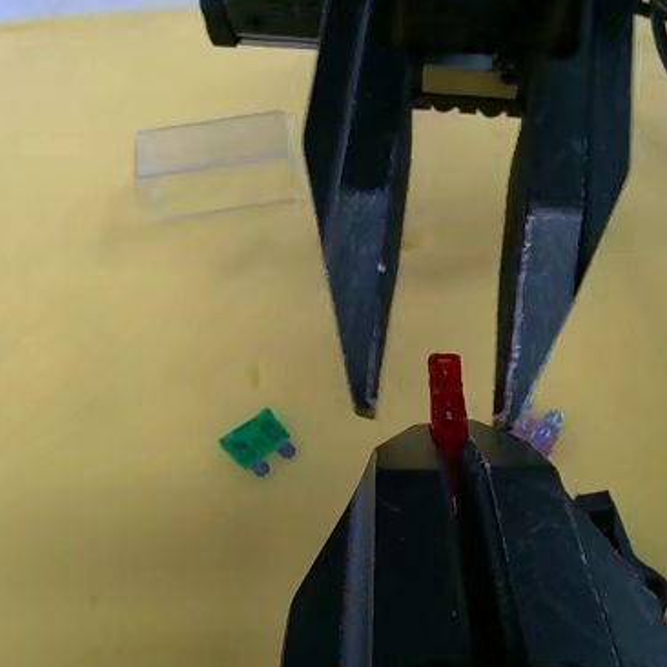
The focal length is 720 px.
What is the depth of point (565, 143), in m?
0.100
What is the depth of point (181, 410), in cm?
22.8
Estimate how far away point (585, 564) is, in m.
0.066
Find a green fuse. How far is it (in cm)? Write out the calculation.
Pixel: (256, 438)
Edge pixels: (237, 460), (284, 429)
Apparent size = sqrt((284 - 237)^2 + (460 - 429)^2) = 56 px
Physical size ≈ 1.7 cm
Depth = focal length * physical size / apparent size = 720 * 1.7 / 56 = 21.9 cm
